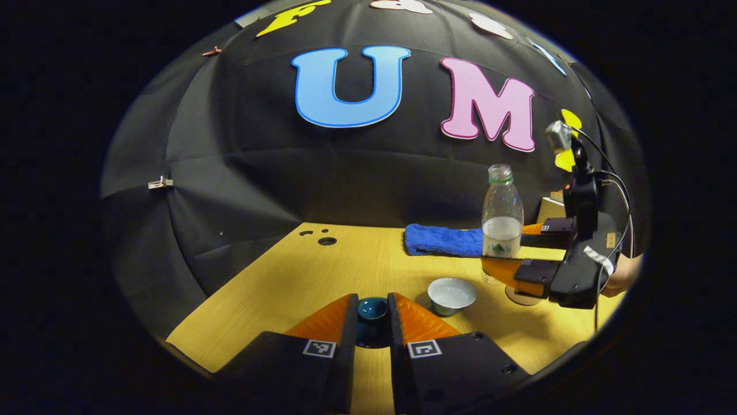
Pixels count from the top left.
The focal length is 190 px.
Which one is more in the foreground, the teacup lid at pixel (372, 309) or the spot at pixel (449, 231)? teacup lid at pixel (372, 309)
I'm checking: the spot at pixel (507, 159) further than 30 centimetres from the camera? Yes
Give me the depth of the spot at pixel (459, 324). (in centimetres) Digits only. 21
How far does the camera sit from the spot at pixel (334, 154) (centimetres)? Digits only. 49
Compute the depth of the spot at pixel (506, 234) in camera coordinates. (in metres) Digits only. 0.20
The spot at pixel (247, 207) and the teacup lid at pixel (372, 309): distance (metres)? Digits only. 0.64
